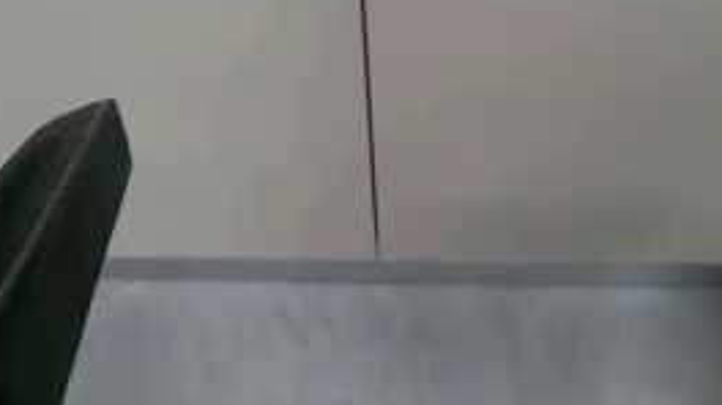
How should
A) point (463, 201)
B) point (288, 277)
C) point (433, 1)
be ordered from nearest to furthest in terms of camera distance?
point (433, 1) < point (463, 201) < point (288, 277)

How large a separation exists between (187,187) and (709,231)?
0.381m

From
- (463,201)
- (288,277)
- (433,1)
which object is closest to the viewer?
(433,1)

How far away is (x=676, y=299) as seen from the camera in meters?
0.780

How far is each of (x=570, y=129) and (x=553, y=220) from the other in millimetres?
93

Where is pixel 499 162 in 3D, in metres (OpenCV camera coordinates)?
(0.093, -0.027, 0.595)

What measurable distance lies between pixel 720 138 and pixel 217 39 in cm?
32.6

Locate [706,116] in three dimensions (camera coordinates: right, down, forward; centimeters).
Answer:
(22.0, -5.5, 55.4)

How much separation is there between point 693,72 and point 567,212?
14.8cm

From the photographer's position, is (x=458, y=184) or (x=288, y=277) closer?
(x=458, y=184)

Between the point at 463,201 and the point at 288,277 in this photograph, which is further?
the point at 288,277

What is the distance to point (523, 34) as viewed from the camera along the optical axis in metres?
0.507

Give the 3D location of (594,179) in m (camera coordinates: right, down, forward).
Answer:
(0.161, -0.017, 0.604)

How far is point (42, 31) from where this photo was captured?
52.4 cm

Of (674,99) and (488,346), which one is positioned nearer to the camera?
(674,99)

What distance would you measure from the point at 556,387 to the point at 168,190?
351mm

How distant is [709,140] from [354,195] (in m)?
0.242

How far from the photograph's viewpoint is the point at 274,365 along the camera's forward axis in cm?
75.3

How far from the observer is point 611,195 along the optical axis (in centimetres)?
62.0

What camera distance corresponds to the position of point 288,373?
74.7 centimetres

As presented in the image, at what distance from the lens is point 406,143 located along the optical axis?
1.915 feet

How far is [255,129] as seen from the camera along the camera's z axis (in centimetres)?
58.3

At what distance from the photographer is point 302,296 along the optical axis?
79.1 cm
